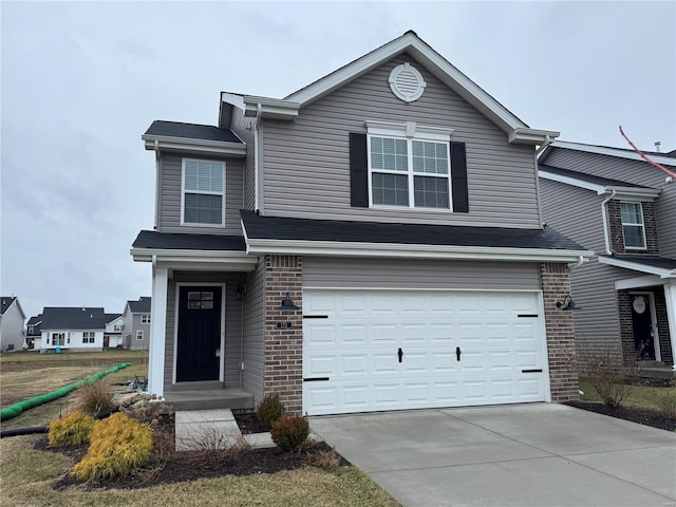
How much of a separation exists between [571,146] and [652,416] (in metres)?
14.5

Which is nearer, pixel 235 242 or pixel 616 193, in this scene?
pixel 235 242

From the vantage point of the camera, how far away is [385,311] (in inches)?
373

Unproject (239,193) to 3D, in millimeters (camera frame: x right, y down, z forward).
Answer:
(-2400, -1450, 11867)

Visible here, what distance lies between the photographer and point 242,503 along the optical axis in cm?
461

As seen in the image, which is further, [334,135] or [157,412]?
[334,135]

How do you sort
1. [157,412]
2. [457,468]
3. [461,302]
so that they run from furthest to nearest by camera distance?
[461,302]
[157,412]
[457,468]

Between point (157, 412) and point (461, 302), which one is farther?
point (461, 302)

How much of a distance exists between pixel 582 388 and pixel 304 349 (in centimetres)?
788

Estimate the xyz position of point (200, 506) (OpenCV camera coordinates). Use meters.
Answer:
(-1.29, 2.36, 4.55)

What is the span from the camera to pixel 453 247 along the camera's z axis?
9484mm

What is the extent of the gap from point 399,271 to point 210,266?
3781 mm

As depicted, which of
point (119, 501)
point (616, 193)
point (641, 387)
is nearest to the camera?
point (119, 501)

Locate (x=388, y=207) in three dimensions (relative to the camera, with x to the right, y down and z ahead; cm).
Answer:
(106, -97, 1035)

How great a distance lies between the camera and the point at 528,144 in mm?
11555

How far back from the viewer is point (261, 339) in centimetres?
895

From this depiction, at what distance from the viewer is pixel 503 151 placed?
1142cm

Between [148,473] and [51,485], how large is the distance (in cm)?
104

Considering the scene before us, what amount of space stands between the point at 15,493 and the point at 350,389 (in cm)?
533

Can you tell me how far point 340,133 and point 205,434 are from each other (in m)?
6.51

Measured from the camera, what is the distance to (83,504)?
15.4 feet

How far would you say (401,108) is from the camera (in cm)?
1088

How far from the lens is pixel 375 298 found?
31.1 feet
